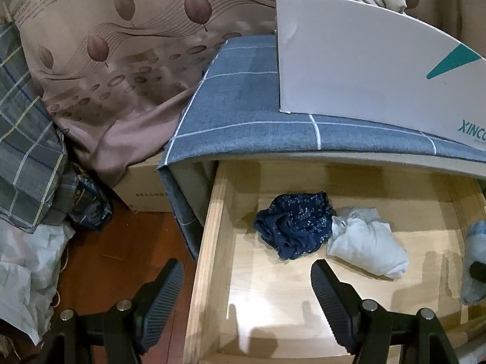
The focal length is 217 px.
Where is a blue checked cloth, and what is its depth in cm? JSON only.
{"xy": [250, 106], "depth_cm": 20.2}
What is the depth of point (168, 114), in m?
0.52
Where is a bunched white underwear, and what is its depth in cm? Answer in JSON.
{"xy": [368, 242], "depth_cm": 21.5}
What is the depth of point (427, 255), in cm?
22.7
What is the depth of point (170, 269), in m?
0.10
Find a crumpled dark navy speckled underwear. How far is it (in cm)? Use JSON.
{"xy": [294, 227], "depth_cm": 25.1}
